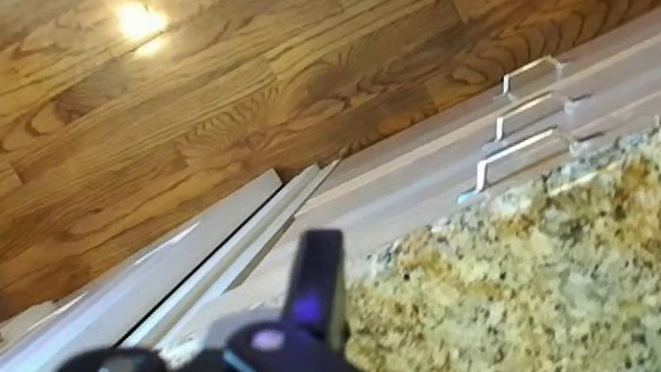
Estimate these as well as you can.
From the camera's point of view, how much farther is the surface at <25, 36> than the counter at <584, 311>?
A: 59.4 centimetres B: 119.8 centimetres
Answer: B: 119.8 centimetres
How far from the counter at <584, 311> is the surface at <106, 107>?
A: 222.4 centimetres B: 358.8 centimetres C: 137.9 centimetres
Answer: C: 137.9 centimetres
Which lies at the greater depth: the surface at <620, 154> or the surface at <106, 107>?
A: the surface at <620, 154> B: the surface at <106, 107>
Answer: B: the surface at <106, 107>
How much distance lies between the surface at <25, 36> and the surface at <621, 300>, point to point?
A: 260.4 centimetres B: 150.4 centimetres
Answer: B: 150.4 centimetres
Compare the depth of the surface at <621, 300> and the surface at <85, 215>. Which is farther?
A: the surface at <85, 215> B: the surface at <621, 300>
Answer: A: the surface at <85, 215>
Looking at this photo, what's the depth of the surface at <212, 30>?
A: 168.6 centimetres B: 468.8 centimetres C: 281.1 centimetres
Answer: A: 168.6 centimetres
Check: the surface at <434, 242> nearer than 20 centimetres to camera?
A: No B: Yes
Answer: A: No
